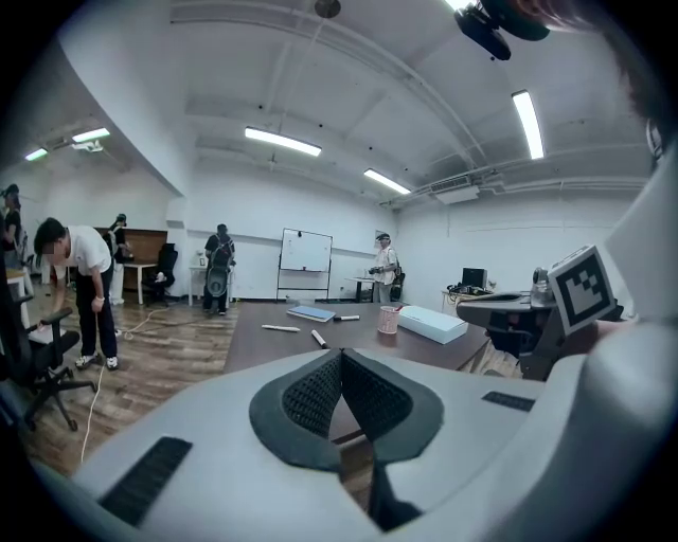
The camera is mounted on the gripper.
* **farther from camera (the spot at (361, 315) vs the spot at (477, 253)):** spot at (477, 253)
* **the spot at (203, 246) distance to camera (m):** 2.73
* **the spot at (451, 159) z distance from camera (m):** 2.50
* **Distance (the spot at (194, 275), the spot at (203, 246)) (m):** 0.66
